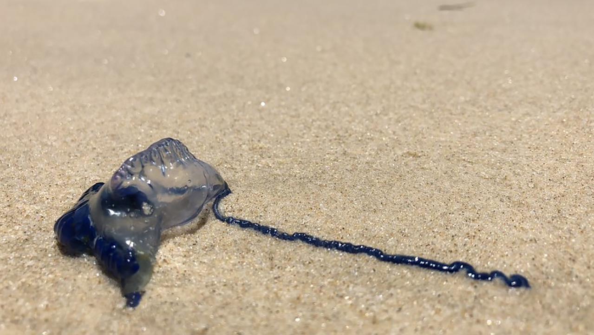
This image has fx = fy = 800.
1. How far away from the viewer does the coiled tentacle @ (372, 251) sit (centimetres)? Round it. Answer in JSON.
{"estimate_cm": 20}
